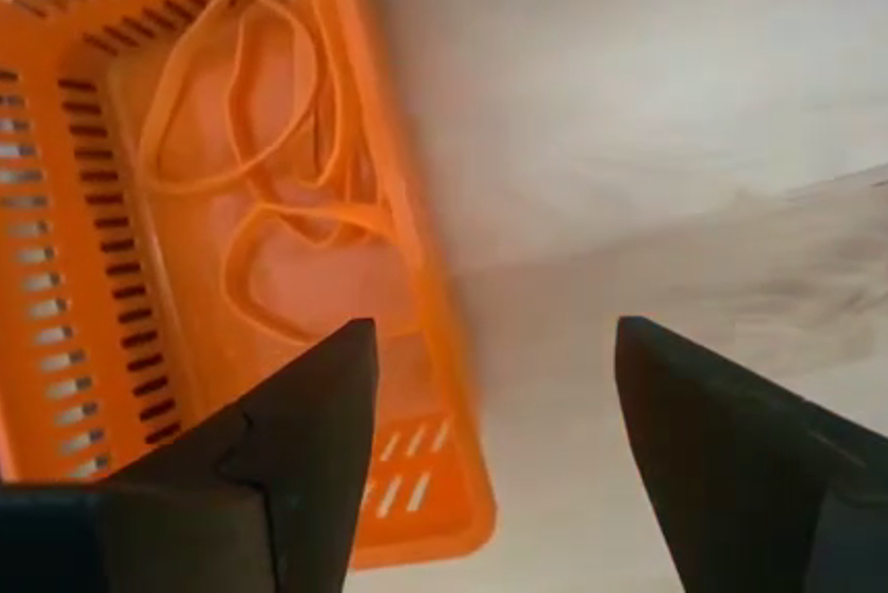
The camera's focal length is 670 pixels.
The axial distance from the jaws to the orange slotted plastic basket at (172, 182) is 99 mm.
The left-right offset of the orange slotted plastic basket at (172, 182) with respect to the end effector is 93 mm left.
